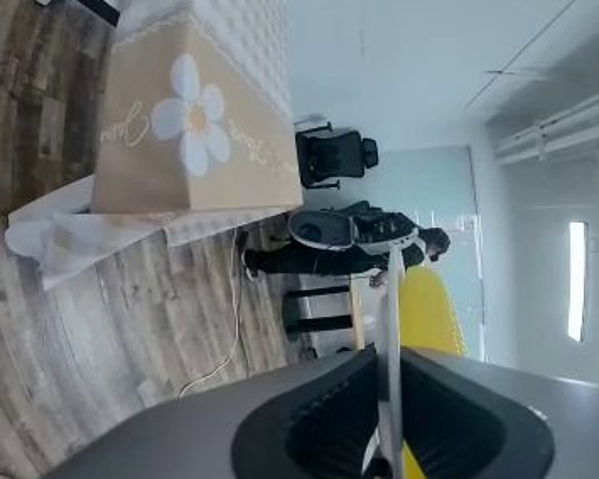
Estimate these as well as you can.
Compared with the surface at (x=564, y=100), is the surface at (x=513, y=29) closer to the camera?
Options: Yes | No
Yes

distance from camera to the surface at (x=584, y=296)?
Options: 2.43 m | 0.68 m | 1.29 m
1.29 m

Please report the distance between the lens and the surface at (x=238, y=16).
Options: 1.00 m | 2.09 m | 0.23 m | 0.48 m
0.48 m

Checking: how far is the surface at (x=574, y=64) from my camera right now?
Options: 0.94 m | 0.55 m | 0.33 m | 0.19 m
0.94 m

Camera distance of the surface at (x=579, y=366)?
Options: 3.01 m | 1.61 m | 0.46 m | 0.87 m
1.61 m

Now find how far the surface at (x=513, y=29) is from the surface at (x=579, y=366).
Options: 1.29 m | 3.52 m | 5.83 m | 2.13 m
3.52 m

